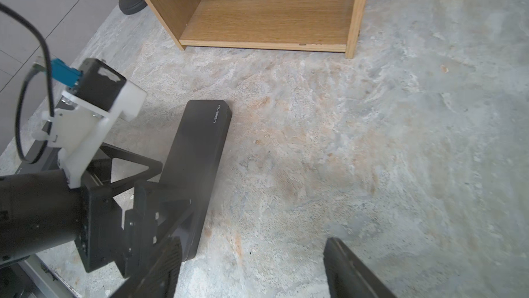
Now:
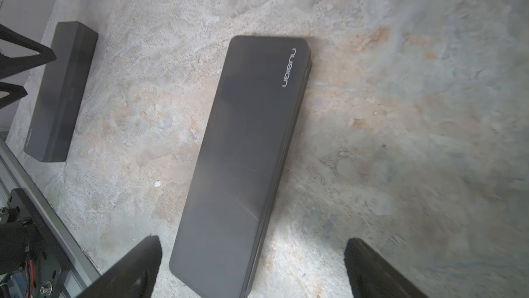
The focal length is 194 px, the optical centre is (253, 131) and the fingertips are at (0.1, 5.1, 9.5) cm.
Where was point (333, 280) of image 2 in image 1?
[246, 231]
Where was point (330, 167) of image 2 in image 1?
[244, 166]
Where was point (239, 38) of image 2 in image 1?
[192, 100]
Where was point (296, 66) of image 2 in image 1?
[220, 112]
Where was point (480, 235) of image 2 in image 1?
[309, 187]
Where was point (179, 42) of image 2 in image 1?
[159, 104]
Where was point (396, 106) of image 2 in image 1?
[273, 132]
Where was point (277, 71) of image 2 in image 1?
[211, 116]
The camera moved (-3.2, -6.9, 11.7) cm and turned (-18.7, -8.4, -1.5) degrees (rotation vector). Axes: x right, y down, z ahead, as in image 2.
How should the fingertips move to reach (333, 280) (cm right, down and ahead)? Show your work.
Same point in image 1: (246, 231)
Lens distortion: small
Without the rotation = (246, 231) rotated by (18.7, 8.4, 1.5) degrees = (272, 161)
Shift in y = 161 - 280 = -119 px
Pixels from centre = 161 - 131 = 30 px
Depth = (focal length * move down - pixels from centre * move ahead) / shift = (194 * (-6.9) - 30 * 11.7) / (-119) = (-1338.6 - 351) / (-119) = -1689.6 / (-119) = 14.2 cm
Right of the camera ~ 5.9 cm
Down from the camera ~ 10.1 cm
Offset = (right, down, depth) - fingertips = (5.9, 10.1, 14.2) - (0.1, 5.1, 9.5) = (5.8, 5.0, 4.7) cm
Between the fingers? no
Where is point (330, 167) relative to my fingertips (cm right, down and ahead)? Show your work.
Same point in image 1: (244, 166)
Lens distortion: small
Without the rotation = (244, 166) rotated by (18.7, 8.4, 1.5) degrees = (273, 102)
Shift in y = 102 - 167 = -65 px
Pixels from centre = 102 - 131 = -29 px
Depth = (focal length * move down - pixels from centre * move ahead) / shift = (194 * (-6.9) - (-29) * 11.7) / (-65) = (-1338.6 - (-339.3)) / (-65) = -999.3 / (-65) = 15.4 cm
Right of the camera ~ 6.1 cm
Down from the camera ~ 2.6 cm
Offset = (right, down, depth) - fingertips = (6.1, 2.6, 15.4) - (0.1, 5.1, 9.5) = (6.0, -2.5, 5.9) cm
Between the fingers? no
